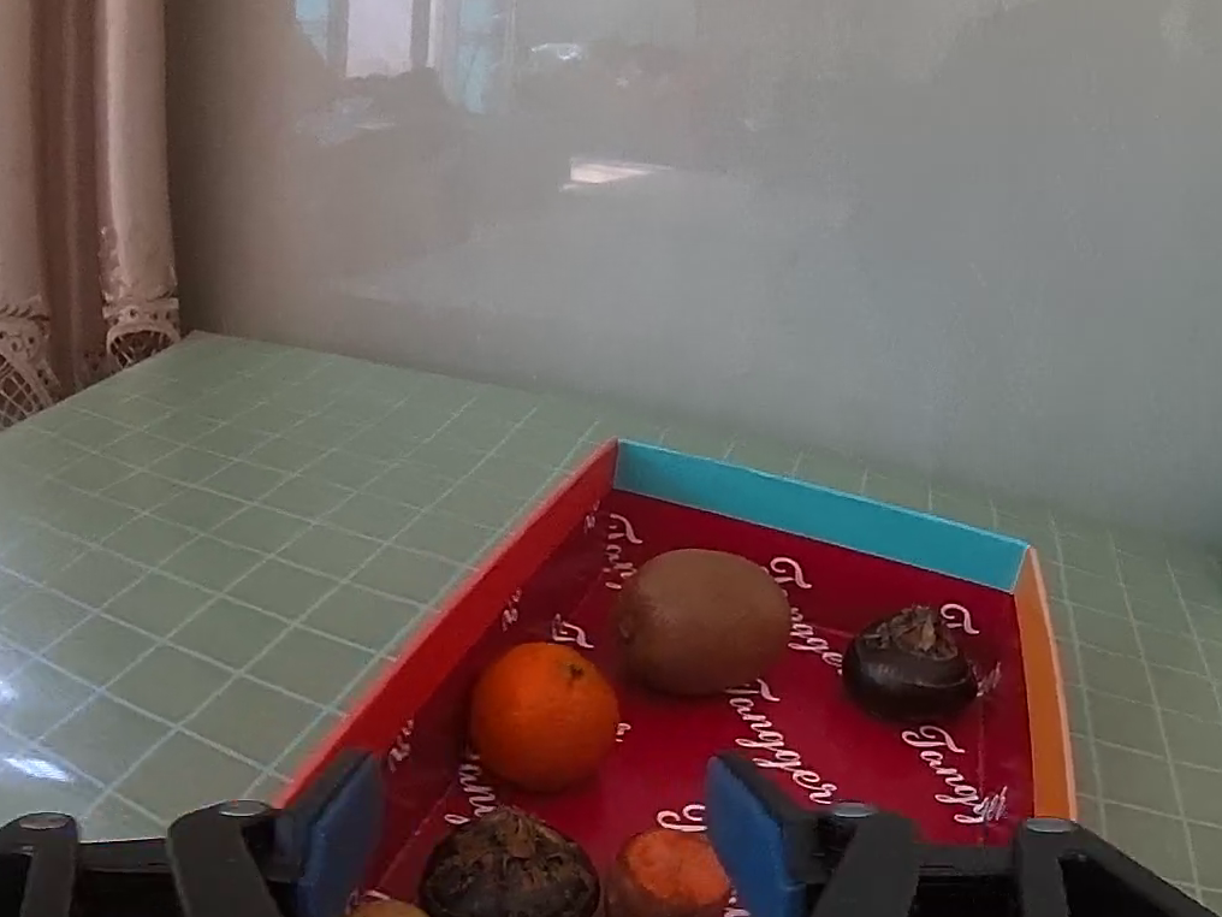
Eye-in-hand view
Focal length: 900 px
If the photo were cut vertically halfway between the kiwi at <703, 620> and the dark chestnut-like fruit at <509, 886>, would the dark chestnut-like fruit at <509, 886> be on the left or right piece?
left

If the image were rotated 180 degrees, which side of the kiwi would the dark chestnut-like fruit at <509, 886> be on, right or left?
right

